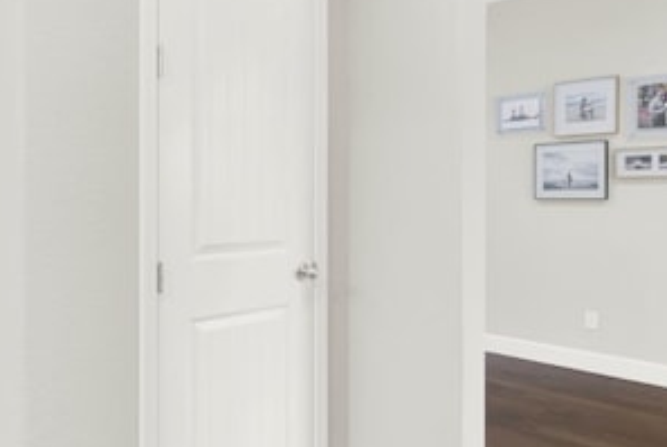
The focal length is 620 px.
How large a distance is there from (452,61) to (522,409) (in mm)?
2320

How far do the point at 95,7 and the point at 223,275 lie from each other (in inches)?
35.9

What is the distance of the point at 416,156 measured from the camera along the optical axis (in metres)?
2.32

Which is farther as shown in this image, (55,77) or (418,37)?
(418,37)

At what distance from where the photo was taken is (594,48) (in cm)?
463

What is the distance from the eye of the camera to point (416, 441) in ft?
7.76

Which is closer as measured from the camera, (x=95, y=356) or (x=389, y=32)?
(x=95, y=356)

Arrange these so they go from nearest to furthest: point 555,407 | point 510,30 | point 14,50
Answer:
point 14,50 → point 555,407 → point 510,30

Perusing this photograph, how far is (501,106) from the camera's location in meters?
5.06

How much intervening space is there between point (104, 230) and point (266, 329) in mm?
751

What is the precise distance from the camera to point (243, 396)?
2093 mm

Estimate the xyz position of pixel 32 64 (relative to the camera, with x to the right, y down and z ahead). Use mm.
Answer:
(-755, -402, 1427)

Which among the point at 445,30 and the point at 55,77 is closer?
the point at 55,77

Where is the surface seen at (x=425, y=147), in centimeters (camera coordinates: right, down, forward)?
(30, -27, 230)

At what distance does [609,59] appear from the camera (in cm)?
458

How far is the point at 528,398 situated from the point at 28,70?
11.4 feet

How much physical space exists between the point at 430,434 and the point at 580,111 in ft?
10.2

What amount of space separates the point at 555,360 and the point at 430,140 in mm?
3077

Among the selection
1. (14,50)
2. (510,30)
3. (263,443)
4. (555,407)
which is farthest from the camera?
(510,30)

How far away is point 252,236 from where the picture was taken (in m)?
2.10

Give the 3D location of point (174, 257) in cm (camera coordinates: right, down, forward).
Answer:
(-49, 10, 183)

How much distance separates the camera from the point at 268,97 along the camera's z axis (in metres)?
2.14

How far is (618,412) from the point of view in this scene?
3.91 metres
